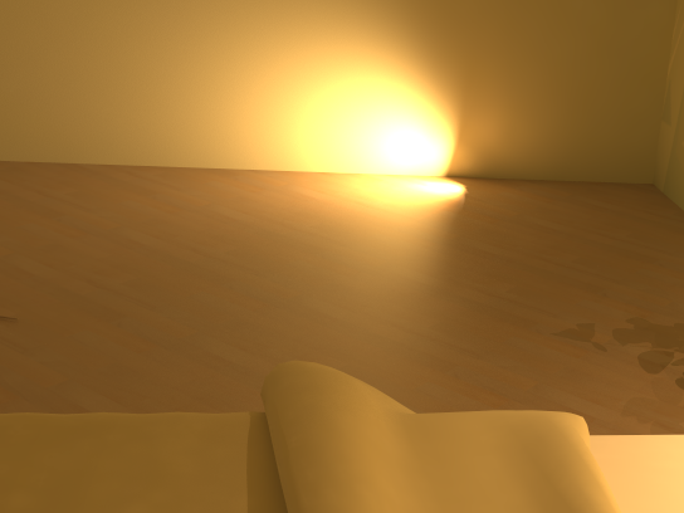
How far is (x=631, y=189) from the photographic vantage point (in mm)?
4478

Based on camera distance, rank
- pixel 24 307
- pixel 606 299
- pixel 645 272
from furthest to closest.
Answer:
1. pixel 645 272
2. pixel 606 299
3. pixel 24 307

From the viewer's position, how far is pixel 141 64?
4276 mm

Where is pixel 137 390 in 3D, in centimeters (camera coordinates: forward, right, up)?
(264, -46, -30)

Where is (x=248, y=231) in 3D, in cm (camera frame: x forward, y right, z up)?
(373, -31, 8)

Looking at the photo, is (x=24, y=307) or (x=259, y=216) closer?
(x=24, y=307)

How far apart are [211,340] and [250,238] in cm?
80

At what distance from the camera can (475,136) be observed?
4.45 metres

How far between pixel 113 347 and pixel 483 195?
1.86 m

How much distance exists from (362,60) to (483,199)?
0.72 m

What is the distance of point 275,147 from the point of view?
4.42m

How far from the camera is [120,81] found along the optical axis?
14.1 feet

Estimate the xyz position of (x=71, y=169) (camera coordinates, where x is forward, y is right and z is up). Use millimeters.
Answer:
(4315, -1013, 333)

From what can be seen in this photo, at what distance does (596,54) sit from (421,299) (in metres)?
1.66

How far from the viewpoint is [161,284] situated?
326 cm

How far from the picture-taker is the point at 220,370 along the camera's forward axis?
2.76m

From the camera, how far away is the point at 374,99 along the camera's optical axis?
4377mm

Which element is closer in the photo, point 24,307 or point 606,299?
point 24,307

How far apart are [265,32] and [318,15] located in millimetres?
210

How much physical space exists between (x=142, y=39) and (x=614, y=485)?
312 cm

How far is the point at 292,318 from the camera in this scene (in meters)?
3.07

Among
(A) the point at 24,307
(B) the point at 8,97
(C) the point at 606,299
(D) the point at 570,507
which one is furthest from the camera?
(B) the point at 8,97

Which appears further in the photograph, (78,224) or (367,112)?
(367,112)
